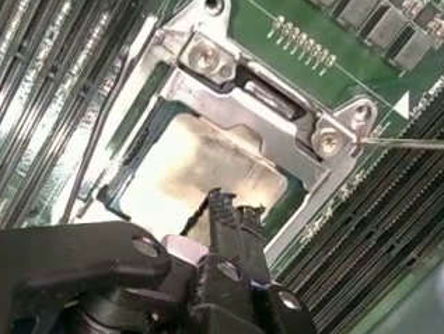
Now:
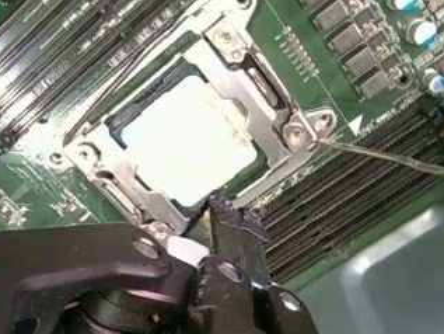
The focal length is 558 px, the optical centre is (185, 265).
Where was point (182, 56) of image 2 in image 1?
[161, 95]
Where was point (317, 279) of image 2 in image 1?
[407, 297]
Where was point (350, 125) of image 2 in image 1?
[396, 108]
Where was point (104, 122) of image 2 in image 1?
[96, 198]
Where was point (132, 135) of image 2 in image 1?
[131, 204]
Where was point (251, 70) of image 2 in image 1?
[249, 85]
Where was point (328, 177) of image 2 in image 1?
[386, 178]
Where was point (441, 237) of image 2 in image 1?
out of view
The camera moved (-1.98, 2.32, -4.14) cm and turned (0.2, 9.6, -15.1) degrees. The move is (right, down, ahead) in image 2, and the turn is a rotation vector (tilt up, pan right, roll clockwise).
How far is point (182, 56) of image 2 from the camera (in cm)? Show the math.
In image 1: (161, 95)
Lens distortion: small
Corrected for the turn = (161, 95) rotated by (-0.2, -9.6, 15.1) degrees = (113, 82)
Shift in x = 113 − 182 = -69 px
Pixels from centre = 113 − 185 = -72 px
Depth = (focal length × move right − pixels from centre × move ahead) ÷ shift = (558 × (-1.98) − (-72) × (-4.14)) ÷ (-69) = (-1104.84 − 298.08) ÷ (-69) = -1402.92 ÷ (-69) = 20.3 cm
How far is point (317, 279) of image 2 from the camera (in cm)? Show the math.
In image 1: (407, 297)
Lens distortion: small
Corrected for the turn = (407, 297) rotated by (-0.2, -9.6, 15.1) degrees = (290, 339)
Shift in y = 339 − 279 = 60 px
Pixels from centre = 339 − 265 = 74 px
Depth = (focal length × move down − pixels from centre × move ahead) ÷ shift = (558 × 2.32 − 74 × (-4.14)) ÷ 60 = (1294.56 − (-306.36)) ÷ 60 = 1600.92 ÷ 60 = 26.7 cm
